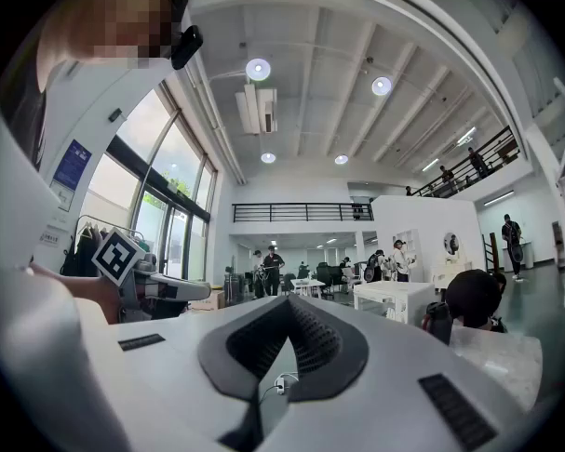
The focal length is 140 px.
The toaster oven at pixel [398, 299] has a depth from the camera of 47.0 cm.
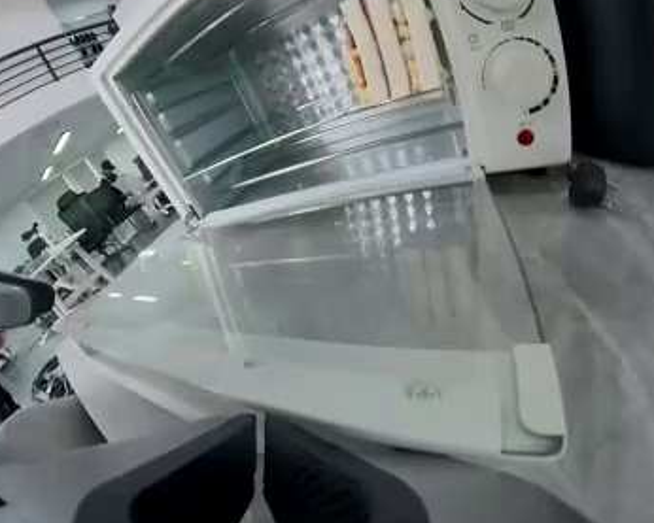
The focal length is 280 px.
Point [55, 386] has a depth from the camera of 117.8 cm.
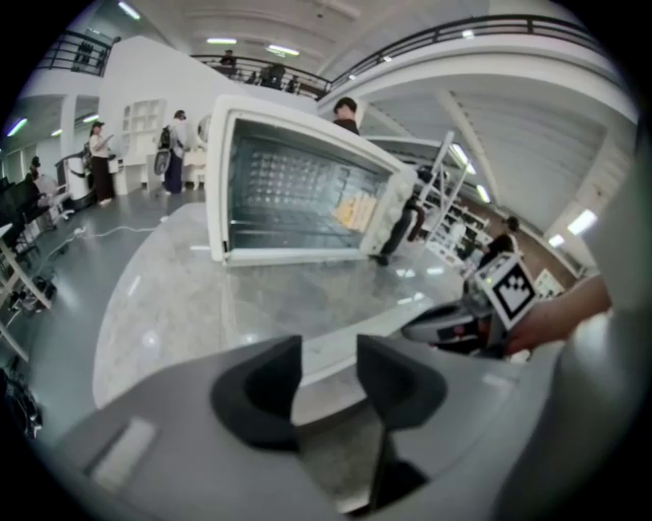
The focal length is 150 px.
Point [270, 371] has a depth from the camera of 6.1 cm.
